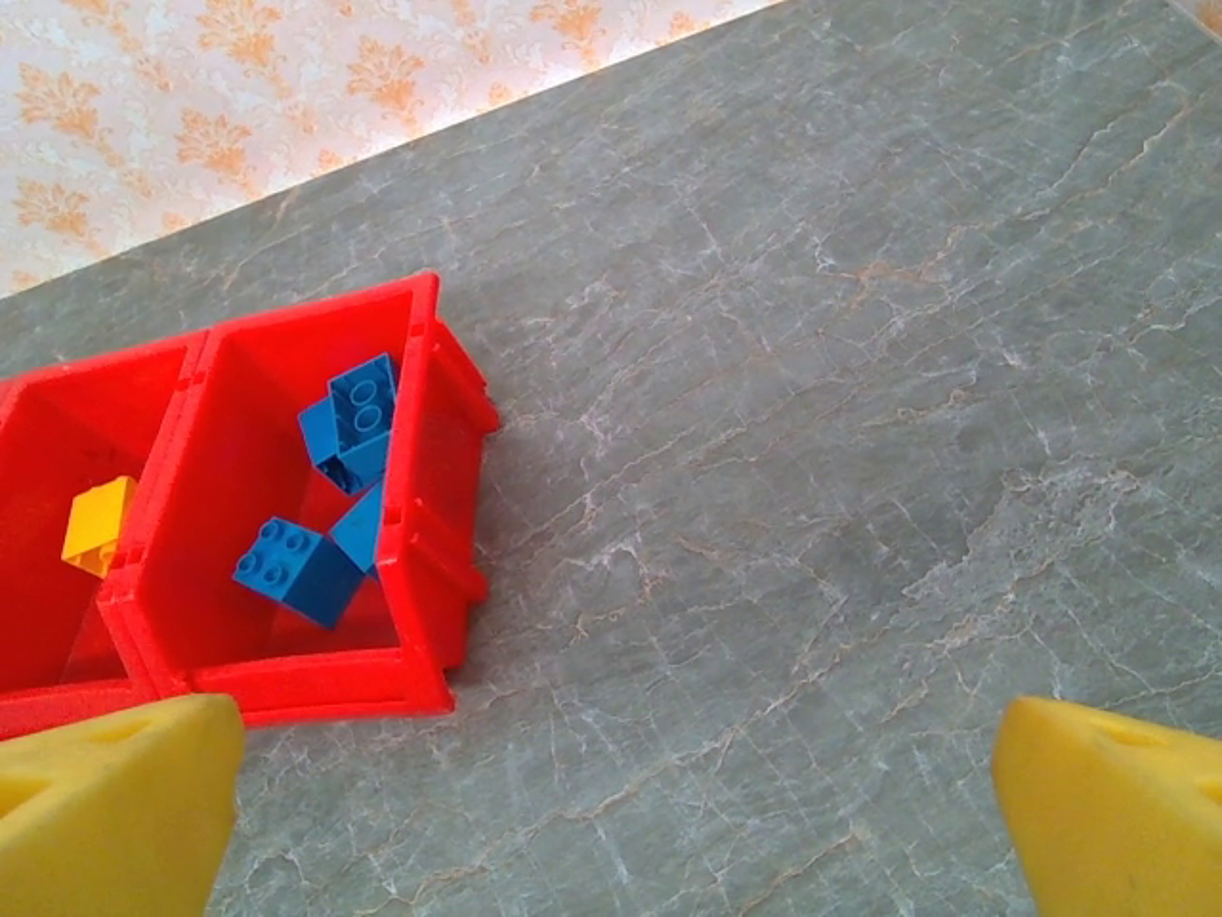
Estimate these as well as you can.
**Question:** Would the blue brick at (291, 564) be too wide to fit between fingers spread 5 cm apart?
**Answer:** no

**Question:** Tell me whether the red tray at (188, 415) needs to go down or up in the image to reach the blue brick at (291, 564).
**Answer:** down

